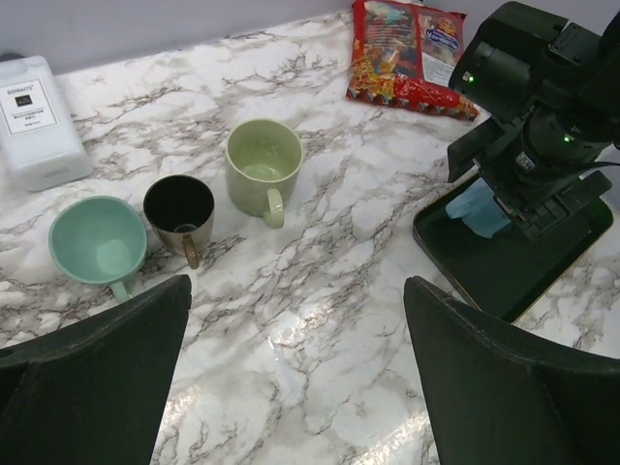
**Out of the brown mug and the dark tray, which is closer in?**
brown mug

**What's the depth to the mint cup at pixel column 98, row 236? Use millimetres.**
412

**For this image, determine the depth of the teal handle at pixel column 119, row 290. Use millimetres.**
358

